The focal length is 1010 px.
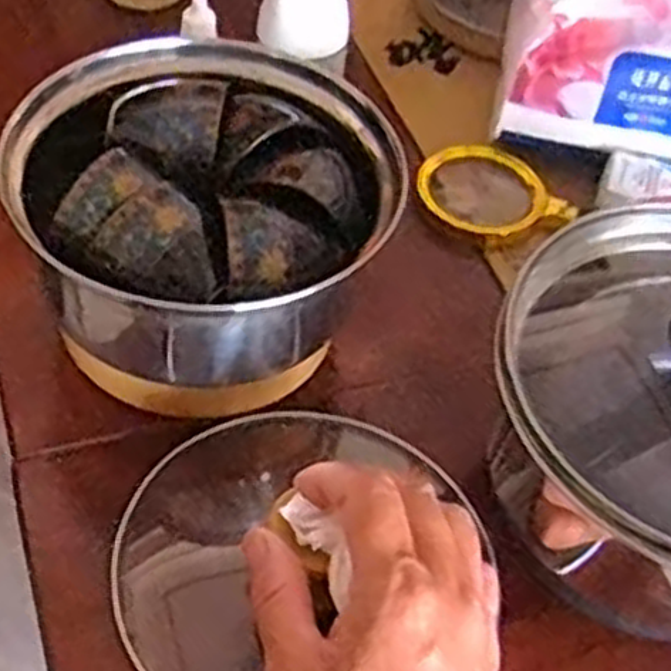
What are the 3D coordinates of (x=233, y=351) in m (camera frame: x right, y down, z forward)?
(-0.042, 0.007, 0.413)

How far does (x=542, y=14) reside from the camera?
553 mm

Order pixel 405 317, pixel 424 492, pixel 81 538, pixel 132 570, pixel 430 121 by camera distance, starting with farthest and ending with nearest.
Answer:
1. pixel 430 121
2. pixel 405 317
3. pixel 132 570
4. pixel 81 538
5. pixel 424 492

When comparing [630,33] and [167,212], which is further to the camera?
[630,33]

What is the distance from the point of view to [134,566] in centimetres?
45.9

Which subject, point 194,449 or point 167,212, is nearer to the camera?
point 167,212

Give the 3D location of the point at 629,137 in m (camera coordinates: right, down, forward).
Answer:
(0.154, -0.104, 0.558)

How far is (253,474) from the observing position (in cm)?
45.3

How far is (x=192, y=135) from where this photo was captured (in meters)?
0.43

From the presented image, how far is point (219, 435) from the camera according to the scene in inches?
17.61

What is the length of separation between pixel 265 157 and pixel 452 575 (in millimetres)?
192

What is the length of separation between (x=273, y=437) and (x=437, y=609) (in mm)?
147

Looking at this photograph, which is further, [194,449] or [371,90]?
[371,90]

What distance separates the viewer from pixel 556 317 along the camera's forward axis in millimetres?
469

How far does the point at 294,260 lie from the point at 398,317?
0.14 meters

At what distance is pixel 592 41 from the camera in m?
0.55

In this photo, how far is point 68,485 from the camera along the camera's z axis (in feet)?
1.37

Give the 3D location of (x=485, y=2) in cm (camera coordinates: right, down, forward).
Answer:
(9.2, -20.7, 65.7)

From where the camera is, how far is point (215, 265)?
0.39 metres

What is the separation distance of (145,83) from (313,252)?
0.401 ft

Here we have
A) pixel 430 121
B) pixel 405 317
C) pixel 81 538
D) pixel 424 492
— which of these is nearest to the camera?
pixel 424 492

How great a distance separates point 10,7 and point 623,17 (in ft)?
1.20

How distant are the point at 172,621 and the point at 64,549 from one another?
8.0 cm
